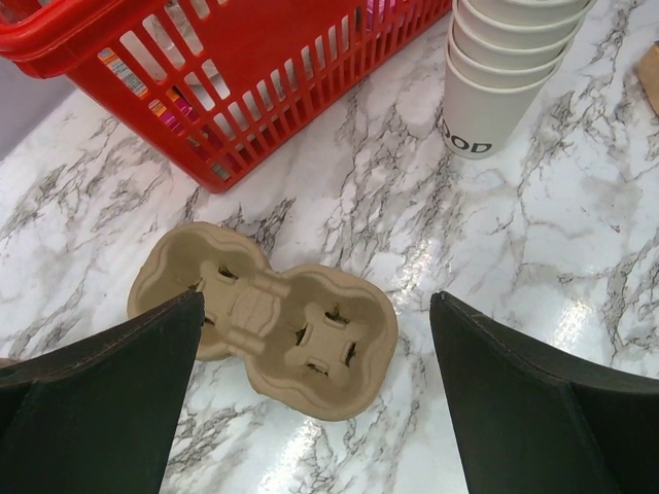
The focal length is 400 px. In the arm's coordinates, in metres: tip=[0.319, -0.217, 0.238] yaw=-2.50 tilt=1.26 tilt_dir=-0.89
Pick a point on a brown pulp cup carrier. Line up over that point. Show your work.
Brown pulp cup carrier: at (312, 329)
Going straight down, the gripper lands at: (354, 360)
Offset right in the picture ≈ -0.036 m
Offset up in the picture ≈ 0.028 m
Picture right, in the arm's axes = (cos(yaw), sin(yaw)) = (cos(-2.50), sin(-2.50)) = (-0.801, -0.598)
Picture up, in the arm's axes = (-sin(yaw), cos(yaw)) = (0.598, -0.801)
Move = offset right * picture right + offset up * picture up = -0.036 * (-0.801, -0.598) + 0.028 * (0.598, -0.801) = (0.046, -0.001) m
Target = tip + move = (0.319, -0.217) + (0.046, -0.001) = (0.365, -0.218) m
Length of the move = sqrt(0.046^2 + (-0.001)^2) = 0.046 m
Lined up before the move (within 0.02 m)? 0.046 >= 0.02, so no
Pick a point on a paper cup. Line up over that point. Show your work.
Paper cup: at (481, 115)
Going straight down, the gripper lands at: (354, 360)
Offset right in the picture ≈ 0.113 m
Offset up in the picture ≈ 0.188 m
Picture right, in the arm's axes = (cos(yaw), sin(yaw)) = (cos(-2.50), sin(-2.50)) = (-0.801, -0.598)
Picture up, in the arm's axes = (-sin(yaw), cos(yaw)) = (0.598, -0.801)
Move = offset right * picture right + offset up * picture up = 0.113 * (-0.801, -0.598) + 0.188 * (0.598, -0.801) = (0.022, -0.218) m
Target = tip + move = (0.319, -0.217) + (0.022, -0.218) = (0.341, -0.435) m
Length of the move = sqrt(0.022^2 + (-0.218)^2) = 0.219 m
Lined up before the move (within 0.02 m)? 0.219 >= 0.02, so no
